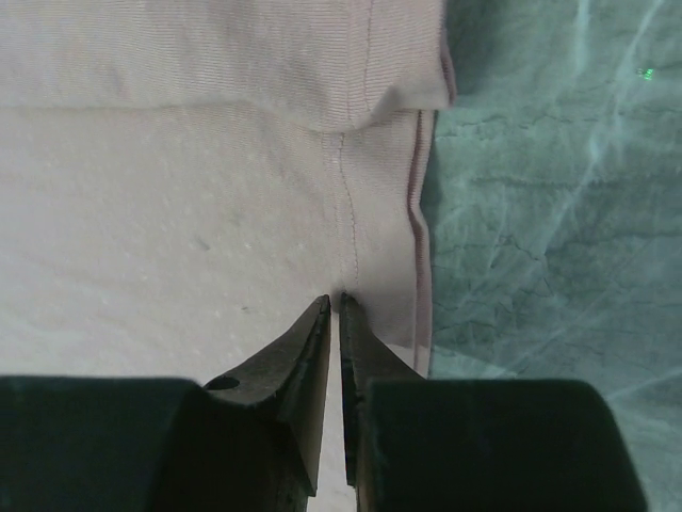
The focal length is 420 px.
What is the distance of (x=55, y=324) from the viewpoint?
260 mm

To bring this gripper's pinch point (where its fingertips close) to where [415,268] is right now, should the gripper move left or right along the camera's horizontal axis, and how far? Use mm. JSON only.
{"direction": "right", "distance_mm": 26}

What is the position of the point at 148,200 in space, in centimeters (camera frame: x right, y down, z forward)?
(-8.3, -2.2, 17.2)

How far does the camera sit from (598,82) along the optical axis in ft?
0.296

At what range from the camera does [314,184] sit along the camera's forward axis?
0.441 feet

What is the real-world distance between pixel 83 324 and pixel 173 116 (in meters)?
0.163

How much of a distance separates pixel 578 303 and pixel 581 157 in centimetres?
4.1

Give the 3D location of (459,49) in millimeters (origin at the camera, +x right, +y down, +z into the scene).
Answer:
(26, -48, 99)

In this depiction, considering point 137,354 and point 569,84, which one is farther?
point 137,354

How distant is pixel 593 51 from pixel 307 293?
0.375 ft

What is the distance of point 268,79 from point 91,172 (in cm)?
10.8

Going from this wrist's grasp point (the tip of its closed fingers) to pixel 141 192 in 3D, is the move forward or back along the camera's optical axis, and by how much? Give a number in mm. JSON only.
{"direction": "forward", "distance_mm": 23}

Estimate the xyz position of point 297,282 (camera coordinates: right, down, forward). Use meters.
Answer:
(-0.019, 0.011, 0.159)

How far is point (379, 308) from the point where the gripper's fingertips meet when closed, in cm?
1.6

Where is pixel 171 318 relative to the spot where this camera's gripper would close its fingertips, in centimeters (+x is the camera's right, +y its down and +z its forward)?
(-8.2, 1.3, 5.6)

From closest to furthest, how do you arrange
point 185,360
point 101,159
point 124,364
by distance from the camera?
point 101,159 → point 185,360 → point 124,364

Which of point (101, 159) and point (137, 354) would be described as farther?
point (137, 354)

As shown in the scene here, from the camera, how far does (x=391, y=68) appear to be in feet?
0.334

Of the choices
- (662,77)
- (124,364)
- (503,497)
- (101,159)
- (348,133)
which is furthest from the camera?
(124,364)

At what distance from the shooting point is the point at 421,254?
129 mm

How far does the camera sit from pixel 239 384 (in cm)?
7.4

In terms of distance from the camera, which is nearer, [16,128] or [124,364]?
[16,128]

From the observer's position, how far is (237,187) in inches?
5.92

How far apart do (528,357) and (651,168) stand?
65 millimetres

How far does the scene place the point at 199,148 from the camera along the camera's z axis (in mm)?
149

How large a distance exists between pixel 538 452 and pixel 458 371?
0.120 metres

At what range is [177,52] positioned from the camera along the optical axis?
0.123 m
